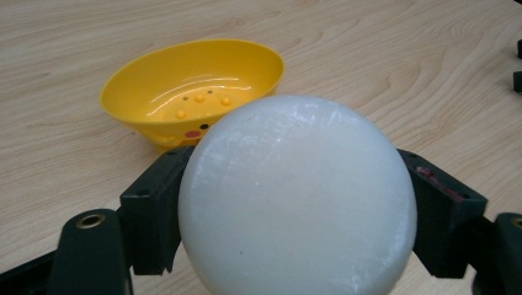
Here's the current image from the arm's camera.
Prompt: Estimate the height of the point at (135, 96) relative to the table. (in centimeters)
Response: 3.9 cm

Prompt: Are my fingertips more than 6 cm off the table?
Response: yes

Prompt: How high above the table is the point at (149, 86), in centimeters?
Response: 3.9 cm

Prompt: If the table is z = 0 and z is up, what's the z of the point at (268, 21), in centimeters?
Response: 0.0 cm

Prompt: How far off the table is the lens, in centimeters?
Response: 18.5 cm

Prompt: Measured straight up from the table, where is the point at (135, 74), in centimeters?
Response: 5.0 cm

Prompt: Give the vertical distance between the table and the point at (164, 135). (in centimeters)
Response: 4.5 cm

